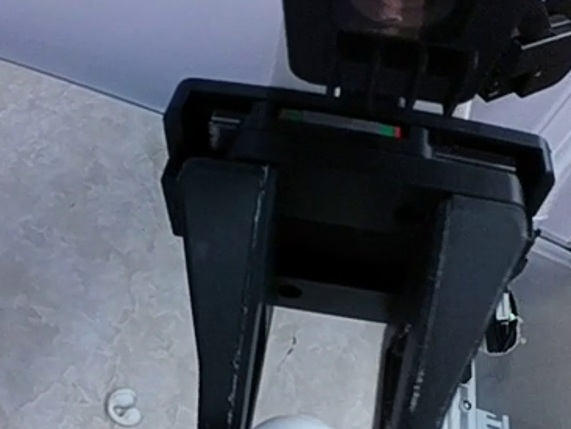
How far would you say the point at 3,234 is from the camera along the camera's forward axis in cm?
45.1

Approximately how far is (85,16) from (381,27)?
0.680 metres

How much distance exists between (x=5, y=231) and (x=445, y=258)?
1.468ft

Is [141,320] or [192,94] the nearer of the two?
[192,94]

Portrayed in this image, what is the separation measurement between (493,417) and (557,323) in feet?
0.642

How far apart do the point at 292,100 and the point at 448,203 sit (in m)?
0.044

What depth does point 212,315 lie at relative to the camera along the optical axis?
109 millimetres

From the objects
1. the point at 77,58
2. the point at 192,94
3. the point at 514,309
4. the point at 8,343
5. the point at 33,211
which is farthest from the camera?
the point at 77,58

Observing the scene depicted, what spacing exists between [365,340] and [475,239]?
0.407m

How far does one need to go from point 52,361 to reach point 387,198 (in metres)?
0.350

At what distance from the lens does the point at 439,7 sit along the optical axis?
0.072 m

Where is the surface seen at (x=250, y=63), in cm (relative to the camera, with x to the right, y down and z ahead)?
(-4.3, -18.7, 66.3)

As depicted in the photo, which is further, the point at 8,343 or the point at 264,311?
the point at 8,343

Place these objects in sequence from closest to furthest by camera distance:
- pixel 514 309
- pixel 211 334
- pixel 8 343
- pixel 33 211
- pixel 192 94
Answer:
pixel 211 334, pixel 192 94, pixel 8 343, pixel 33 211, pixel 514 309

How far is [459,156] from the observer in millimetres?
128

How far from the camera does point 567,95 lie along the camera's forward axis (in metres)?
0.408

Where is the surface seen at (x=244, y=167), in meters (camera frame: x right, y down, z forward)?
(-0.009, -0.010, 0.119)

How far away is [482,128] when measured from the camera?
12.9 centimetres

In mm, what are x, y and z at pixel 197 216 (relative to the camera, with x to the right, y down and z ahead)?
(-18, 0, 115)

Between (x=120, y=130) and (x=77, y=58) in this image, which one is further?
(x=77, y=58)

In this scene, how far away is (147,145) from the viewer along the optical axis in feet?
1.963

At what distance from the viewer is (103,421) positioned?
0.366 metres

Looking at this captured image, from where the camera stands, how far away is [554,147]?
1.400 feet
